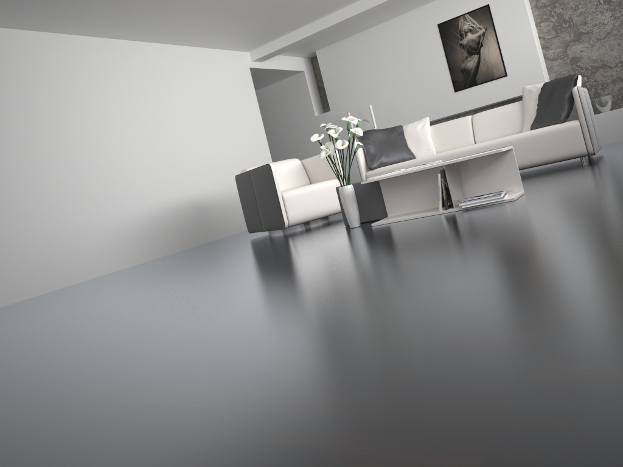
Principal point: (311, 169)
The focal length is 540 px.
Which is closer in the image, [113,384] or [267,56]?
[113,384]

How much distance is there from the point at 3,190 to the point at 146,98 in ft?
6.44

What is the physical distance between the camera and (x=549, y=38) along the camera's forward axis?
7067 millimetres

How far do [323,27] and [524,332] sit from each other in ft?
21.3

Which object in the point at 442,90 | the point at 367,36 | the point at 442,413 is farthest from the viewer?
the point at 367,36

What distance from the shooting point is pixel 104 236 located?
5408 mm

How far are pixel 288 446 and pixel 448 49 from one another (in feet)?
24.1

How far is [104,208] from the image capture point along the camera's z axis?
5.47 m

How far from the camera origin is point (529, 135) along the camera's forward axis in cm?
481

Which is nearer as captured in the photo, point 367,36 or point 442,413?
point 442,413

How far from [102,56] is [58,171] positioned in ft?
4.68

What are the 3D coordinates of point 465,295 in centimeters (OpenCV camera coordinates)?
(40, 33, 140)

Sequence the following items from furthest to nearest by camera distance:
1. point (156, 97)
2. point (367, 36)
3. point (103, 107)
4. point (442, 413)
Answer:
point (367, 36)
point (156, 97)
point (103, 107)
point (442, 413)

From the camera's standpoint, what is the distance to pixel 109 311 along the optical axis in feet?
8.93

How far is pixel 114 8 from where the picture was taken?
5214mm

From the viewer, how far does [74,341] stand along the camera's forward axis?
6.93ft

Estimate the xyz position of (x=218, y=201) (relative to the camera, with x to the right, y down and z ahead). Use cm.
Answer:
(-117, 41, 677)

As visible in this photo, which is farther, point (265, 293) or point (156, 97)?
point (156, 97)

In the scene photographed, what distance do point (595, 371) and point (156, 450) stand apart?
72 cm

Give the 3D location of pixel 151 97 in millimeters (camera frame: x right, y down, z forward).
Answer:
(-1869, -839, 6268)

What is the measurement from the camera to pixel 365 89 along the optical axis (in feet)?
27.5

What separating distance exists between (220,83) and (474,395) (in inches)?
267

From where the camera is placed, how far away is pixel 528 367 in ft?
2.88
